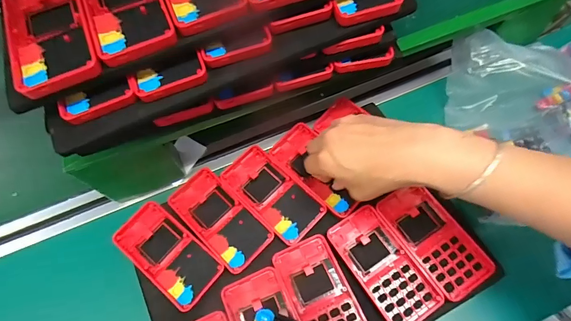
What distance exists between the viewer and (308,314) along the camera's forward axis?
362 mm

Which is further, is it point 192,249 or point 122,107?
point 192,249

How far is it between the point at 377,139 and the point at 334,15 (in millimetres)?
121

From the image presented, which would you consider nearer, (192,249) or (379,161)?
(379,161)

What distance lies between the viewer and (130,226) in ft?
1.339

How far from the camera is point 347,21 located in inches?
12.55

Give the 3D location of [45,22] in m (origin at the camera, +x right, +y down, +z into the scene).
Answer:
(-0.218, -0.125, 0.321)

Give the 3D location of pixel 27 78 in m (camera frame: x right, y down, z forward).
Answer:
(-0.202, -0.064, 0.277)

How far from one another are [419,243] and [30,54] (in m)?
0.409

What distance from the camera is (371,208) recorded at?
39.3 cm

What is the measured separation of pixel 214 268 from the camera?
380 mm

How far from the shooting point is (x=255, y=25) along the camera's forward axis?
12.59 inches

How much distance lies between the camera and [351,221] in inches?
15.67

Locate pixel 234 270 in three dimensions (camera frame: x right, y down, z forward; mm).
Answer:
(-54, 117, 378)

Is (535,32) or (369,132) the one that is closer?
(369,132)

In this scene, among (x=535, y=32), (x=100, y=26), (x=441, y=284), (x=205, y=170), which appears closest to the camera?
(x=100, y=26)

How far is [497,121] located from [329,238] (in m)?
0.266

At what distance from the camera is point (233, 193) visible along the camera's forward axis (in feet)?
1.357

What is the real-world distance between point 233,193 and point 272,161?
61 millimetres

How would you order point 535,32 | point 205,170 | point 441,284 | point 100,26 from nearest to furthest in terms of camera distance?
point 100,26 → point 441,284 → point 205,170 → point 535,32

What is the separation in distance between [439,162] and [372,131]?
65 millimetres

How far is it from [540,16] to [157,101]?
495mm

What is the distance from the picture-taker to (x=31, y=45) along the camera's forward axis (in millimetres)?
295
